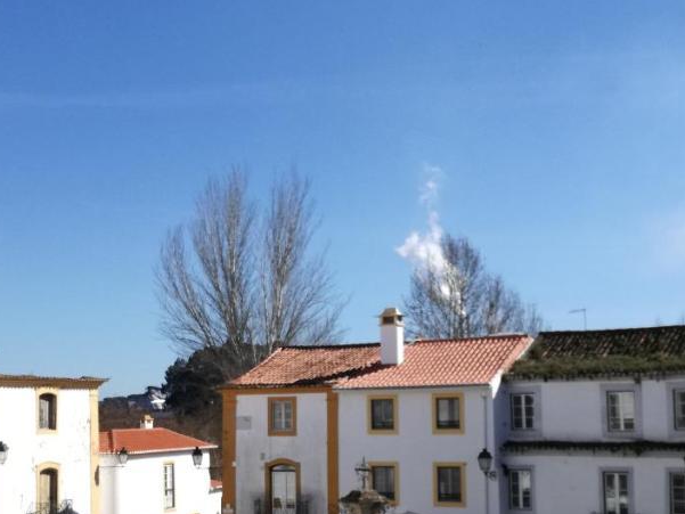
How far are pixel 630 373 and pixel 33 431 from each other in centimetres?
1962

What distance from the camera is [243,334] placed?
43.9 metres

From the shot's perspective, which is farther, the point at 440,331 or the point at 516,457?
the point at 440,331

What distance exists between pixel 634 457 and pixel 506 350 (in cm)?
592

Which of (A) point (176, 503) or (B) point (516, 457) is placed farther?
(A) point (176, 503)

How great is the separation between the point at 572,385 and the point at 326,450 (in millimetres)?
8628

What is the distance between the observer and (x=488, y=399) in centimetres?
3164

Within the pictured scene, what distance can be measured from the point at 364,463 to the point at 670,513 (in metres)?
9.18

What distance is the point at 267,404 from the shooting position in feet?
116

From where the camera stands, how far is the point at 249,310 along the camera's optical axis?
44.0 meters

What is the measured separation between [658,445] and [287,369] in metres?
13.5

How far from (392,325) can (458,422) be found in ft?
14.7

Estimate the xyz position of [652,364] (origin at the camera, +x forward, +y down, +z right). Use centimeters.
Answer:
(2960, 315, 899)

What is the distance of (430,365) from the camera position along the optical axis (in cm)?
3406

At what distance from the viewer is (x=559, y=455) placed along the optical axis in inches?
1217

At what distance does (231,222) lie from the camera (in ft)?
144

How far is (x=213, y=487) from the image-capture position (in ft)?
166

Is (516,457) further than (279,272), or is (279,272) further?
(279,272)

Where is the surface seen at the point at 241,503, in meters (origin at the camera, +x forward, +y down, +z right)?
(35.09, 8.70, -3.58)

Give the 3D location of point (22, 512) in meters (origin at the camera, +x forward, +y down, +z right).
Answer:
(33.29, 8.61, -10.81)

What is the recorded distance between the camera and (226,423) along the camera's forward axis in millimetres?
36209
